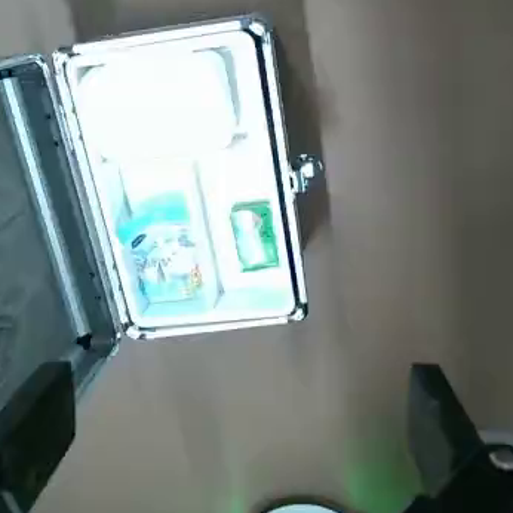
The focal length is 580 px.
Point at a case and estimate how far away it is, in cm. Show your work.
Pixel: (73, 200)
Opposite edges: (40, 55), (122, 339)
Apparent size = sqrt((122 - 40)**2 + (339 - 55)**2) = 296 px
Actual size ~ 25.0 cm
Depth = focal length * actual size / apparent size = 580 * 25.0 / 296 = 49.0 cm
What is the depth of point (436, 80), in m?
0.548
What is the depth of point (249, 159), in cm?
47.4
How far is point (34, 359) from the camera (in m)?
0.426
